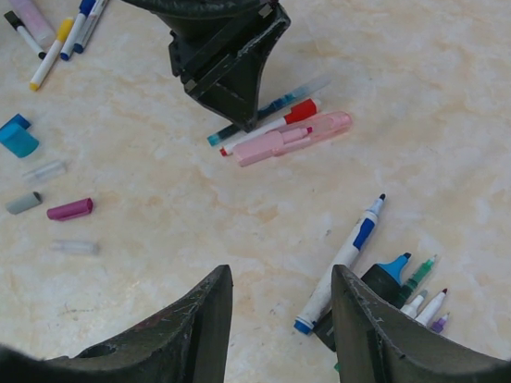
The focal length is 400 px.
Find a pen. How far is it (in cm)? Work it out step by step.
Location: (348, 253)
Edge pixels: (300, 331), (384, 194)
Size in the image = sqrt((384 - 300)**2 + (331 - 194)**2) = 161 px
Physical size ~ 13.9 cm
Distance from the camera = focal length * physical size / size in the image = 400 * 13.9 / 161 = 34.5 cm
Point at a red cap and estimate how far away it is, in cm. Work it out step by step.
Location: (305, 110)
Edge pixels: (285, 119), (314, 104)
Size in the image = sqrt((314 - 285)**2 + (119 - 104)**2) = 33 px
Physical size ~ 3.3 cm
Distance from the camera = focal length * physical size / size in the image = 400 * 3.3 / 33 = 40.0 cm
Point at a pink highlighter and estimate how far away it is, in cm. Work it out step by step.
Location: (299, 134)
Edge pixels: (236, 156), (351, 117)
Size in the image = sqrt((351 - 236)**2 + (156 - 117)**2) = 121 px
Physical size ~ 11.8 cm
Distance from the camera = focal length * physical size / size in the image = 400 * 11.8 / 121 = 39.0 cm
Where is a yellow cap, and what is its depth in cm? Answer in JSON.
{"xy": [65, 28], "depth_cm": 49.1}
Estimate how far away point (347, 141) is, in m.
0.391
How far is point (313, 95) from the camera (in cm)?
41.8
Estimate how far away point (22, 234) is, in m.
0.383
